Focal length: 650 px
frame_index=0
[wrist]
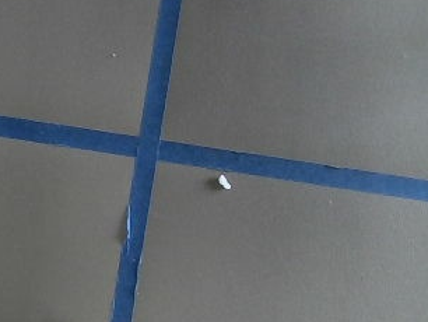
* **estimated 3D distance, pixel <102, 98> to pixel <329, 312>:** 0.152 m
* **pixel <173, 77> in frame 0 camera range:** 0.320 m
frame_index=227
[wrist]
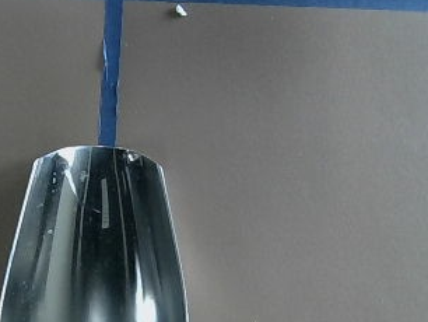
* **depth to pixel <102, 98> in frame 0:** 0.313 m
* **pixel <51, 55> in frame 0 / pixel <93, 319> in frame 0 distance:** 0.129 m
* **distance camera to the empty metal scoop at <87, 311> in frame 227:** 0.331 m
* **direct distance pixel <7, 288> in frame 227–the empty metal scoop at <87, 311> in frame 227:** 0.043 m
